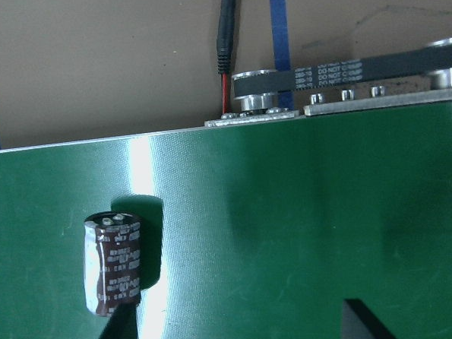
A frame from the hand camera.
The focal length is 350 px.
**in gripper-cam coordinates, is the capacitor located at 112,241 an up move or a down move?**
up

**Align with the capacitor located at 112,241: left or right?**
left

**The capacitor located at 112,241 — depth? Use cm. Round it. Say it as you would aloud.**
nineteen centimetres

